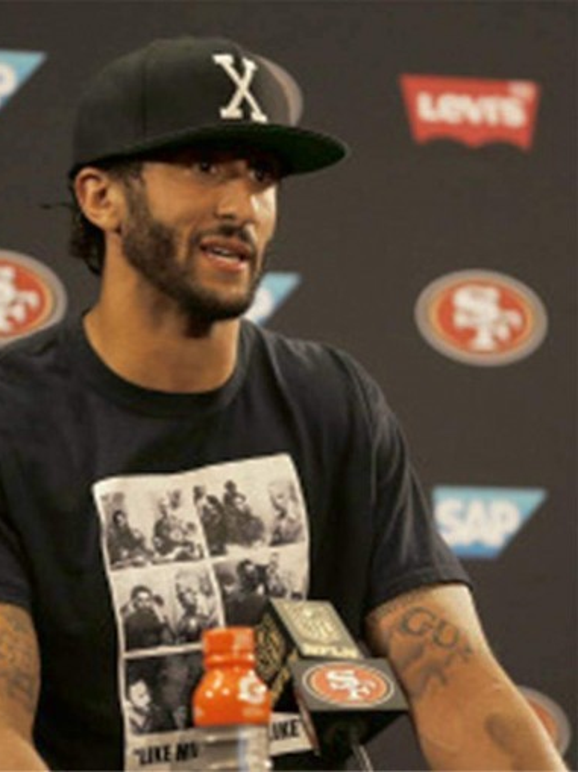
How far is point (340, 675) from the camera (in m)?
7.28
